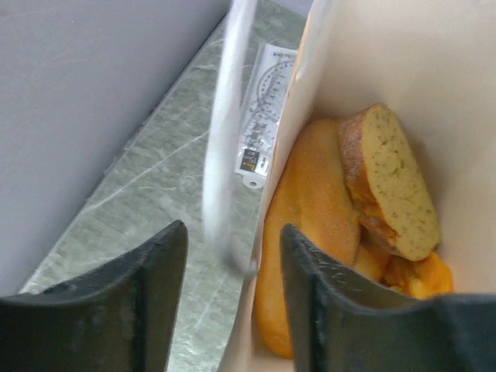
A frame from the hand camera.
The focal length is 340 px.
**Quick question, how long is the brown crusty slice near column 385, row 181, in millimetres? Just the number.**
106

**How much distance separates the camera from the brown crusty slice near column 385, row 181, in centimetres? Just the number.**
22

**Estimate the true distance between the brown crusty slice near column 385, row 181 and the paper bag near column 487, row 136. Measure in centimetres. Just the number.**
7

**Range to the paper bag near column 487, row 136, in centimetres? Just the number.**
21

